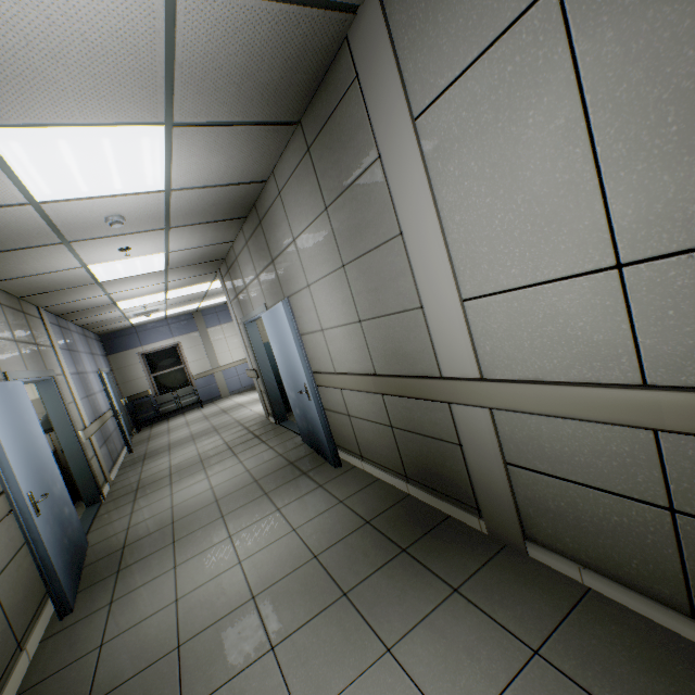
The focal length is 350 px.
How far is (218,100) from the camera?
7.45ft

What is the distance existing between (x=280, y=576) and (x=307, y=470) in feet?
5.60

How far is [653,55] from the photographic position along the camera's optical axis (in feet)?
3.45

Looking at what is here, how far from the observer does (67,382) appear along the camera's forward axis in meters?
5.88

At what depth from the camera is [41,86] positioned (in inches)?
70.1

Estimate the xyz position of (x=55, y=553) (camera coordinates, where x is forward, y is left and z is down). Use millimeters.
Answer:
(2971, 2493, 1759)

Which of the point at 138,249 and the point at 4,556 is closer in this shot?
the point at 4,556

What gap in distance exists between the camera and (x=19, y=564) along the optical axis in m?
2.82

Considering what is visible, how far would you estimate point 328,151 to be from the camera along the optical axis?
2.61 m

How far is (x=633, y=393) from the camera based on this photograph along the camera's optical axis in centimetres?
133

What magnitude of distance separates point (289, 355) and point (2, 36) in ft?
10.7

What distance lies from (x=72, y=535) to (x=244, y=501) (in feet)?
5.60

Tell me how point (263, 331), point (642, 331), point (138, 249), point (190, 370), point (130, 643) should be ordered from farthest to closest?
point (190, 370) → point (263, 331) → point (138, 249) → point (130, 643) → point (642, 331)

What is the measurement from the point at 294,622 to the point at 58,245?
4.21m

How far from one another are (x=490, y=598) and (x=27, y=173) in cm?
399

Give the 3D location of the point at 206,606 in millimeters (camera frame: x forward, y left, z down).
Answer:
(2516, 1018, 1875)

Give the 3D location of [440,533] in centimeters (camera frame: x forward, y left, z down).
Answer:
(253, -68, 135)

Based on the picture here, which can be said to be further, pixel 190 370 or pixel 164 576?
pixel 190 370

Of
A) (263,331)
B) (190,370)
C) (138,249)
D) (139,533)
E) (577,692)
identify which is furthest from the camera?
(190,370)

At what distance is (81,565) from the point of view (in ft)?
11.6

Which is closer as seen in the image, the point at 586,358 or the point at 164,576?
the point at 586,358

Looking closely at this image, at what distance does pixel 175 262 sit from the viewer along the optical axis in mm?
5613

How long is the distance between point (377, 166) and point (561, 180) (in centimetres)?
118
